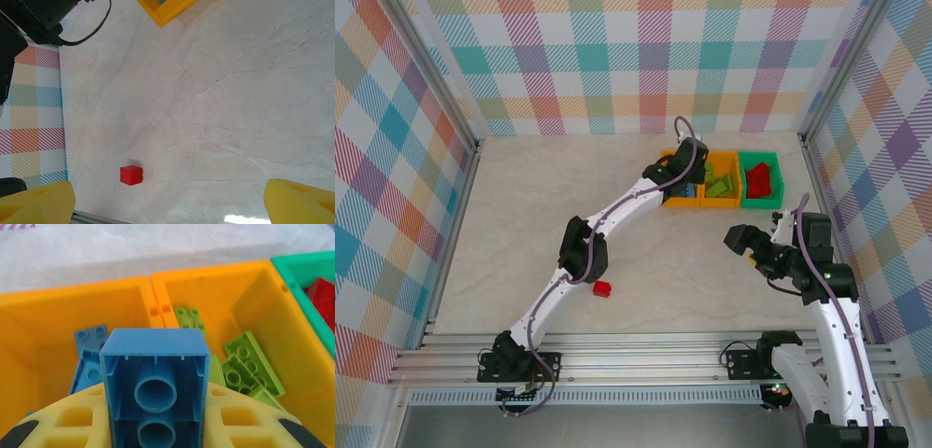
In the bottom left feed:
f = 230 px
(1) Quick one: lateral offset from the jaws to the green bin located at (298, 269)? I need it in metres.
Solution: About 0.144 metres right, I think.
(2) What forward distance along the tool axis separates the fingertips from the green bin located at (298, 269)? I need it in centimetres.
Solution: 15.5 centimetres ahead.
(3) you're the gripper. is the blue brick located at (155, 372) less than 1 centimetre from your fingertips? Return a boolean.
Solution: False
